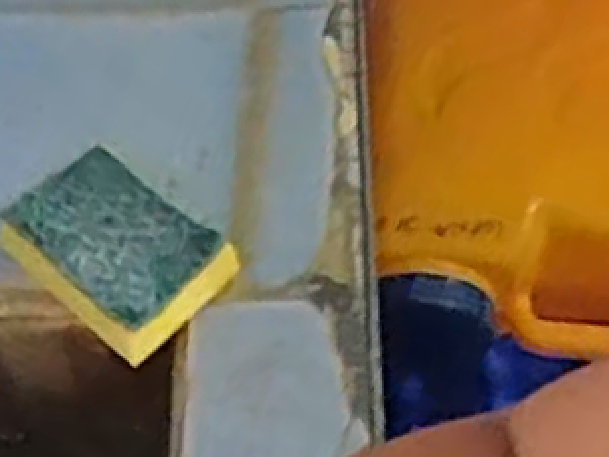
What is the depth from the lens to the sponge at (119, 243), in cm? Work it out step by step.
Edge pixels: (39, 181), (192, 318)
Real size parallel to the image plane ~ 10.0 cm
Apparent size = sqrt((192 - 39)**2 + (318 - 181)**2) = 205 px
Focal length ~ 1230 px
Depth = focal length * real size / apparent size = 1230 * 10.0 / 205 = 60.0 cm
